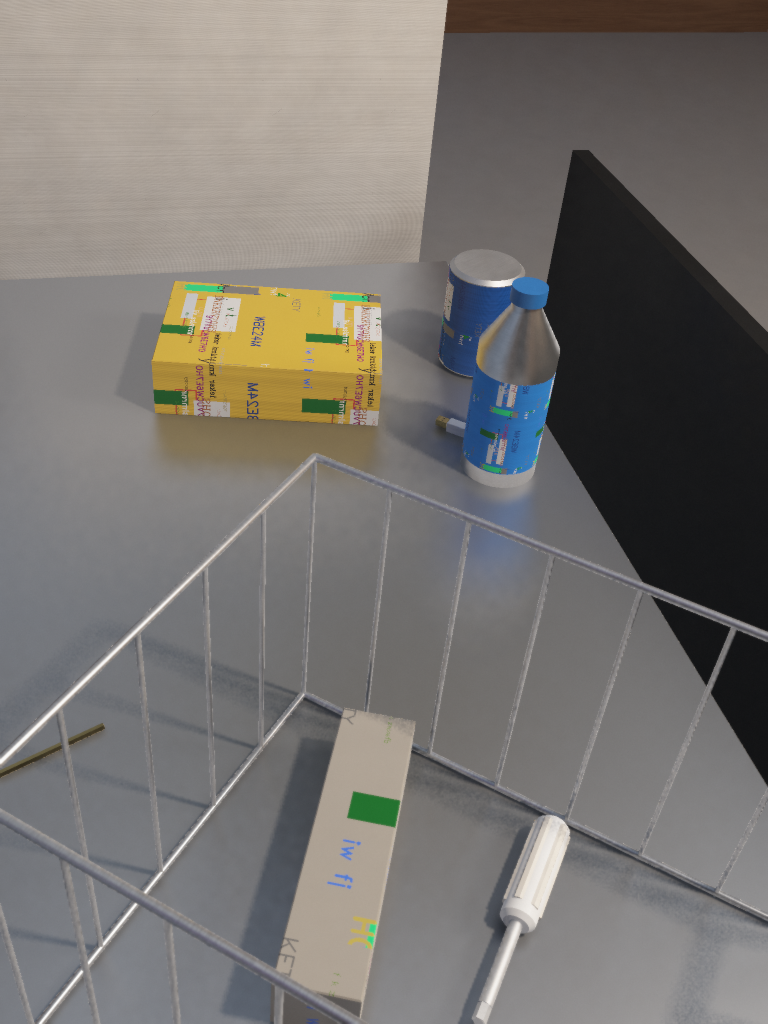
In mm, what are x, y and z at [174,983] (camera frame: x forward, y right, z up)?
(423, -83, -187)

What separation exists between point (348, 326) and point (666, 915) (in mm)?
607

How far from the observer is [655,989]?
23.74 inches

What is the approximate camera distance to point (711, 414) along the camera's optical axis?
1.003 m

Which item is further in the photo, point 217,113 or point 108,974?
point 217,113

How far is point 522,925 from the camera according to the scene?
612mm

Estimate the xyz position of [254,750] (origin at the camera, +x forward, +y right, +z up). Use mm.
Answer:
(701, -85, -157)

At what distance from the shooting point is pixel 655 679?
0.785 meters

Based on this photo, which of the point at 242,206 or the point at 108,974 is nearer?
the point at 108,974

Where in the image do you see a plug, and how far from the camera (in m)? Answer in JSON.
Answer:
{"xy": [451, 425], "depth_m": 0.997}

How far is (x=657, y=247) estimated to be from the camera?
1.070m

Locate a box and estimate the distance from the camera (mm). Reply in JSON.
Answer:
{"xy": [269, 354], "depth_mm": 976}

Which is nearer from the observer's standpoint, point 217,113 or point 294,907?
point 294,907

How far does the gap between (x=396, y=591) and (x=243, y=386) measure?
26.4 centimetres

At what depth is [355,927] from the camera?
22.45 inches

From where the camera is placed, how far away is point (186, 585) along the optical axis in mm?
522

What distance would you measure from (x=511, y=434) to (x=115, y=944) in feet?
1.671

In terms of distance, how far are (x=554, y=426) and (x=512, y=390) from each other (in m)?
0.498

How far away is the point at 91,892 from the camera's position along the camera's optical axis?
1.819 feet
